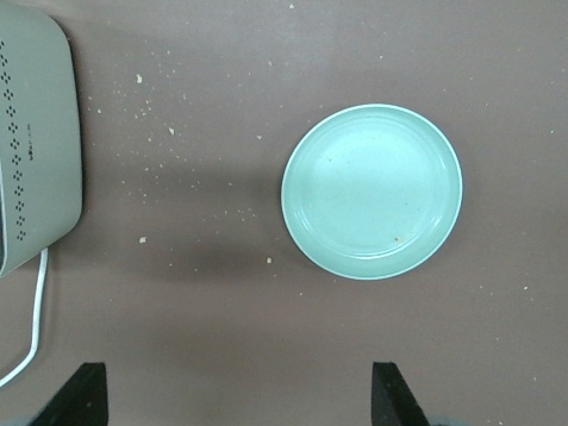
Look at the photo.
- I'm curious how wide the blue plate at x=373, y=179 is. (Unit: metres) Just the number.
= 0.199
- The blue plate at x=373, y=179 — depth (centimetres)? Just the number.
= 52.0
